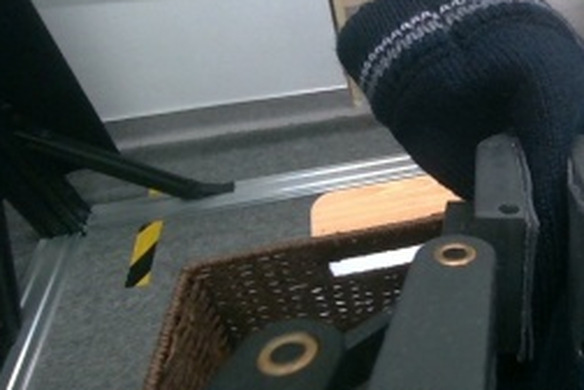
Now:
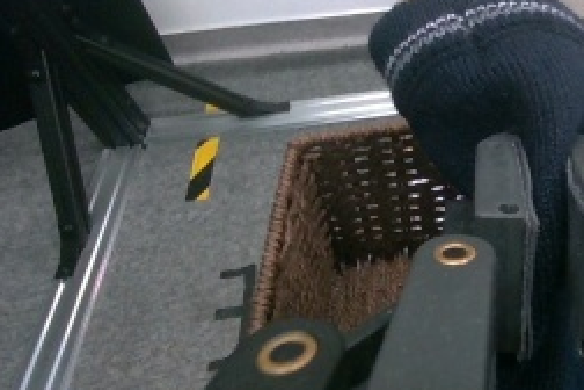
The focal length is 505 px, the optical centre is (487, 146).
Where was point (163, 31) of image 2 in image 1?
[107, 118]
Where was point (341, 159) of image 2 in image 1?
[229, 275]
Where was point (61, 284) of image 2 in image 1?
out of view
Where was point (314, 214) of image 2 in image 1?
[206, 322]
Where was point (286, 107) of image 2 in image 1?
[230, 188]
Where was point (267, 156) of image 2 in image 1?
[210, 238]
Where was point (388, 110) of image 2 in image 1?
[332, 183]
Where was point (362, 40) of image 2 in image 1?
[307, 118]
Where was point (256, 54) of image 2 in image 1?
[201, 136]
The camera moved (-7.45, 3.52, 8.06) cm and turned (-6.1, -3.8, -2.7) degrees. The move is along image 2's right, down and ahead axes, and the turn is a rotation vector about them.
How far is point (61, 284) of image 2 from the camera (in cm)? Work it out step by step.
Match in image 1: out of view, so can't triangulate
Depth: about 96.1 cm
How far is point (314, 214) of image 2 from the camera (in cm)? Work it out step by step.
Match in image 1: (206, 322)
Lens distortion: small
With the camera's turn undone = (206, 322) rotated by (6.1, 3.8, 2.7) degrees = (249, 247)
Shift in x = 249 - 314 = -65 px
Pixels from centre = 249 - 487 = -238 px
Depth = (focal length * move right - pixels from centre * move ahead) / shift = (505 * (-7.45) - (-238) * 8.06) / (-65) = (-3762.25 - (-1918.28)) / (-65) = -1843.97 / (-65) = 28.4 cm
